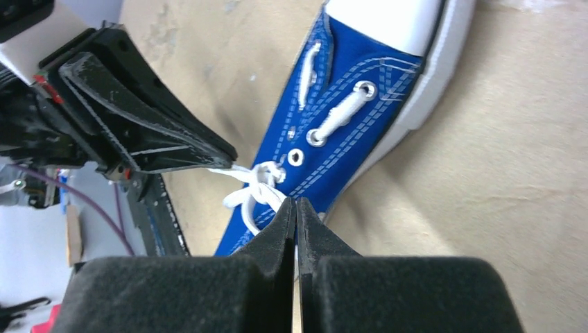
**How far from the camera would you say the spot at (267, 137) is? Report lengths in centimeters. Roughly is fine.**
21

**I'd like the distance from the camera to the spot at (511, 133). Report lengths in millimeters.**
139

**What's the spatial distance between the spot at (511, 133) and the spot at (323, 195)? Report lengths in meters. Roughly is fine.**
0.10

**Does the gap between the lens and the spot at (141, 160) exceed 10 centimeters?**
yes

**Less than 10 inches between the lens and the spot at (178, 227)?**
no

